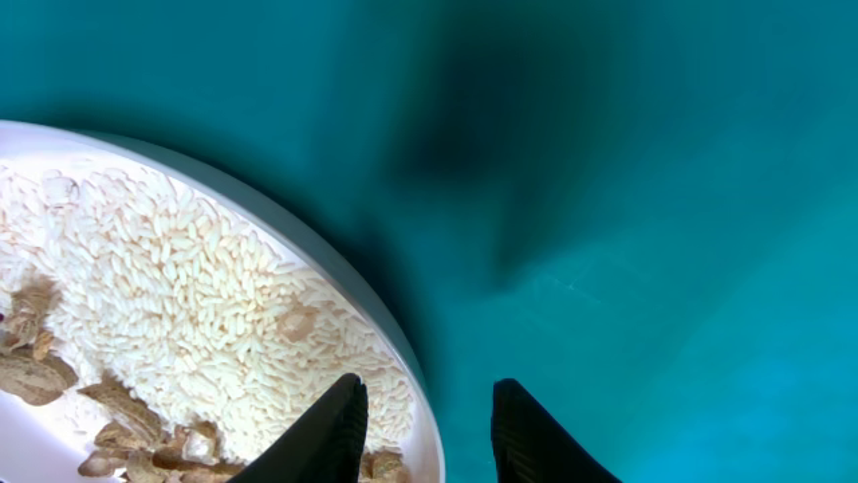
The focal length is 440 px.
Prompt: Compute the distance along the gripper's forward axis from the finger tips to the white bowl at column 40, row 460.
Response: 0.043 m forward.

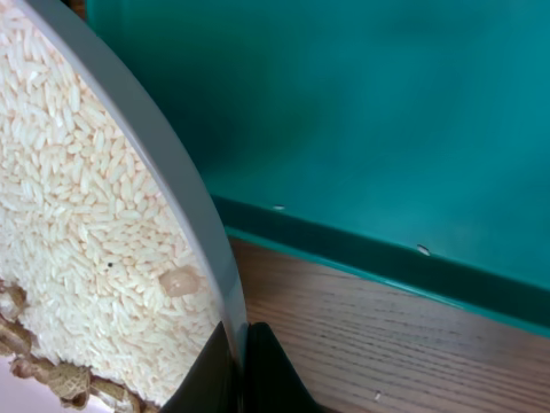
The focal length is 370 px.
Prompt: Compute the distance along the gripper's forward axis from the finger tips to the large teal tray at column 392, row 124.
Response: 0.102 m forward.

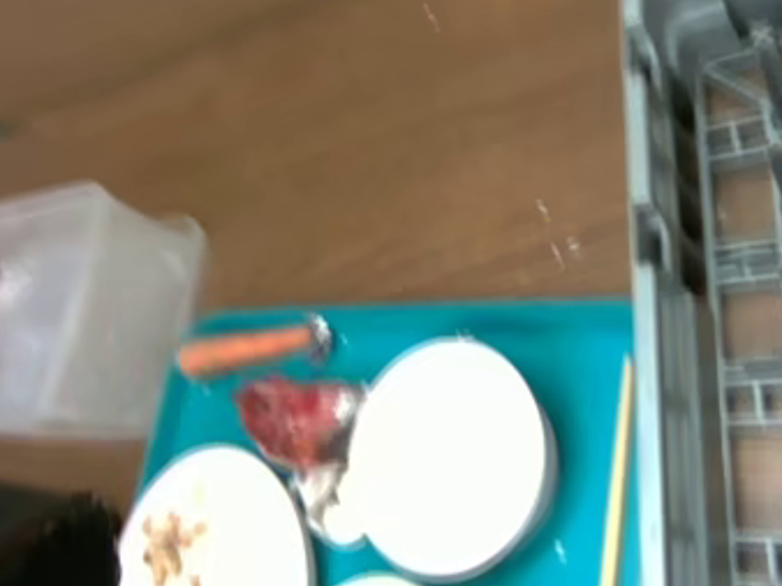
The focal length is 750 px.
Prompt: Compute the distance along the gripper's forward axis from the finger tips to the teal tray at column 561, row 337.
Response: 0.309 m forward.

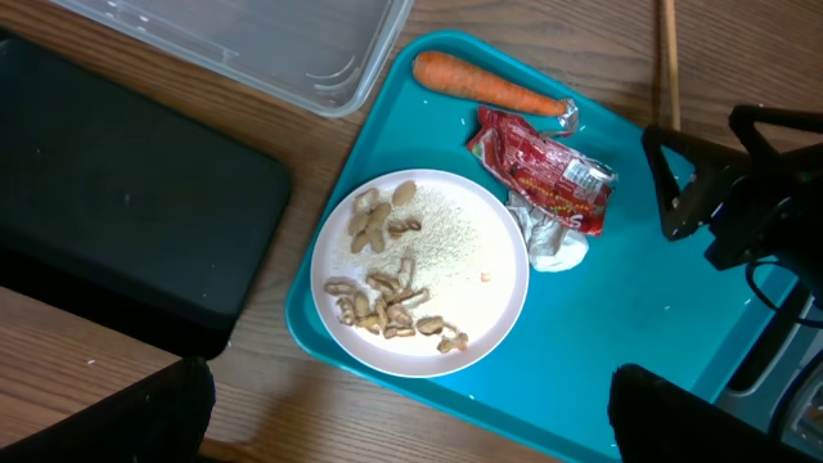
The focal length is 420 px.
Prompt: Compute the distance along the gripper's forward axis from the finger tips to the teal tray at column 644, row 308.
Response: 0.253 m forward.

